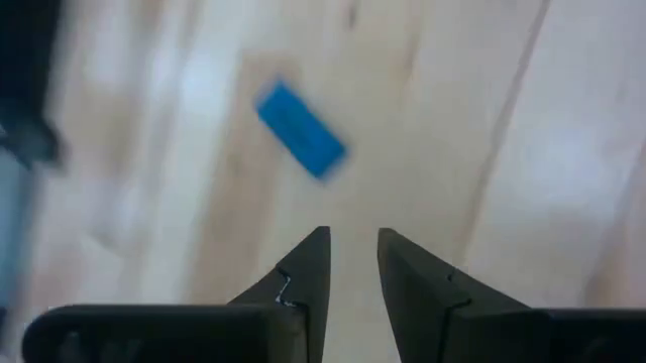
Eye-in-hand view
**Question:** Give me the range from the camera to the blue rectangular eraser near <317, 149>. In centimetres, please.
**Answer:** Around 15.2 centimetres.

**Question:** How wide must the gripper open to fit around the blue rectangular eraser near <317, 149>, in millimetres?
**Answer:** Around 20 millimetres.

